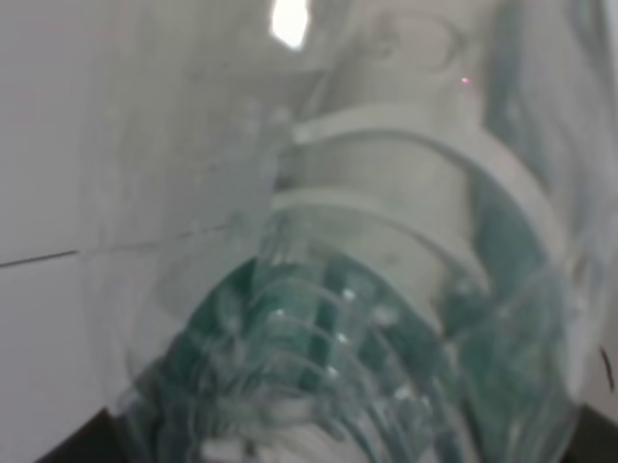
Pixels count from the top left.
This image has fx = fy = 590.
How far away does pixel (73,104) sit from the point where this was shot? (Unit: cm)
34.1
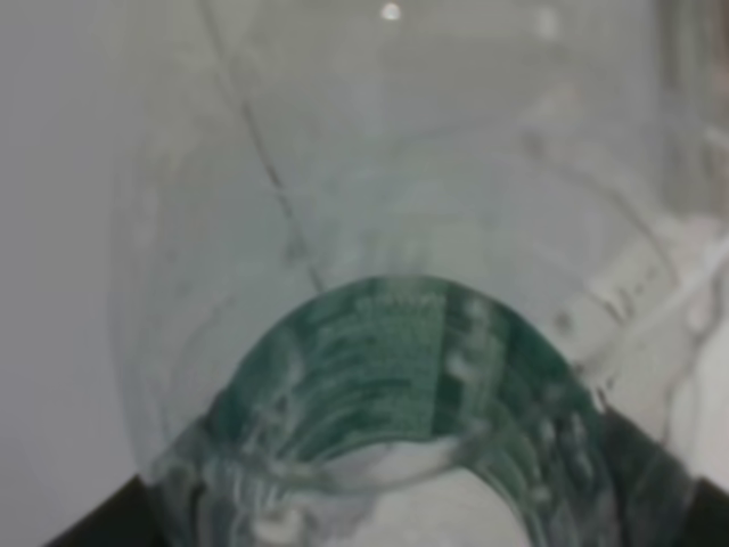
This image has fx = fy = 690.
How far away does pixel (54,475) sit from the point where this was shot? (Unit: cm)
40.9
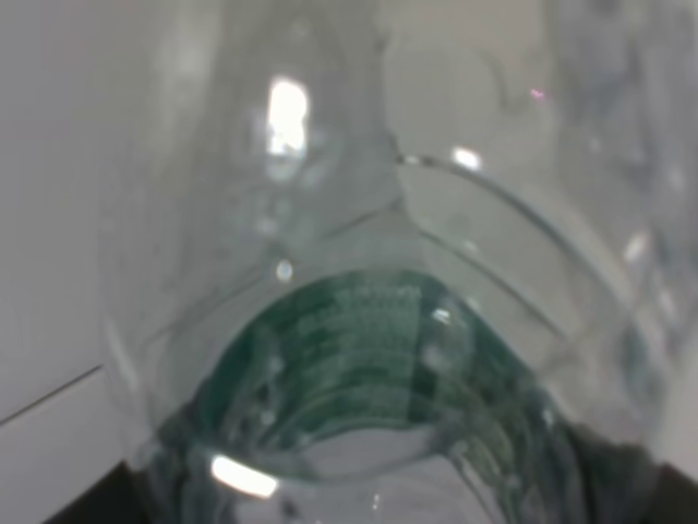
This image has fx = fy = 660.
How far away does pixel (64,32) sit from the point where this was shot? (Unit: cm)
31.9
